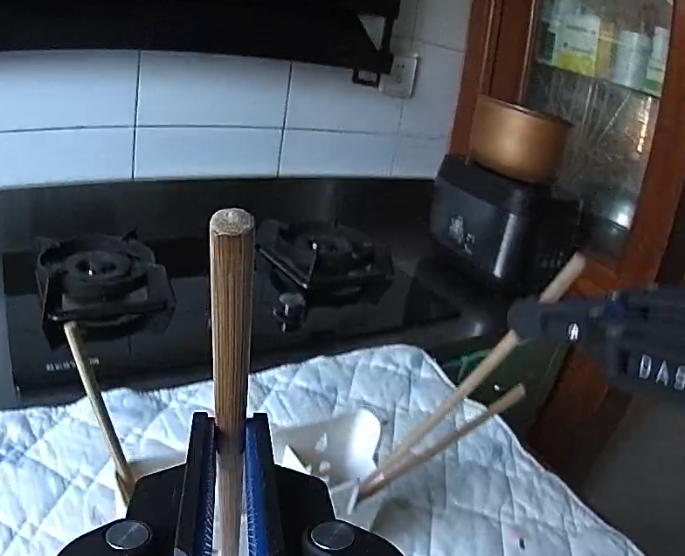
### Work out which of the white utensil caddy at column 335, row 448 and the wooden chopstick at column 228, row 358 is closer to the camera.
the wooden chopstick

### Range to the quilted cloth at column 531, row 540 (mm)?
474 millimetres

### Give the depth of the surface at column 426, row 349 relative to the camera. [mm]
838 millimetres

